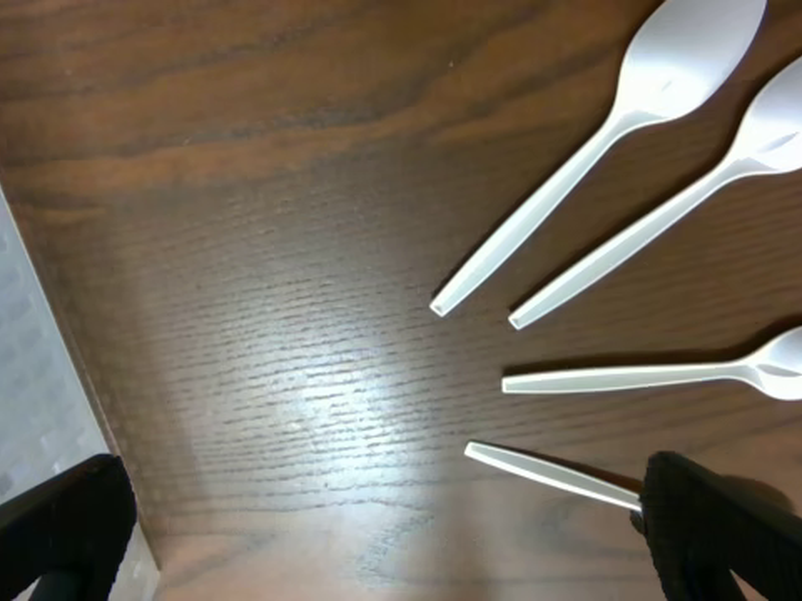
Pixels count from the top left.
- the white spoon at (x=690, y=42) lateral side vs the fingertips: right
- camera depth of the white spoon at (x=690, y=42): 19cm
- wrist-cam vertical offset from the tool axis to the white spoon at (x=690, y=42): up by 7cm
